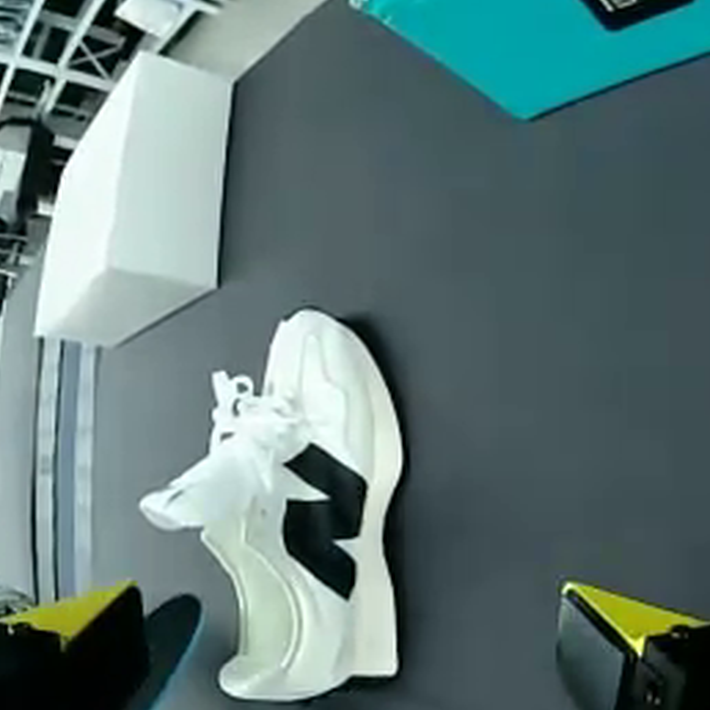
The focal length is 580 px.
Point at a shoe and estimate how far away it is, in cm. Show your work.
Location: (293, 488)
Edge pixels: (144, 502), (386, 508)
Span in the image = sqrt((386 - 144)^2 + (508 - 502)^2) = 242 px
True span ≈ 16.6 cm
Distance from the camera = focal length * true span / span in the image = 580 * 16.6 / 242 = 39.8 cm
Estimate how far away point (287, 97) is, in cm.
59.2
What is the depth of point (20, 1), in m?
2.55
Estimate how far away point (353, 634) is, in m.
0.37
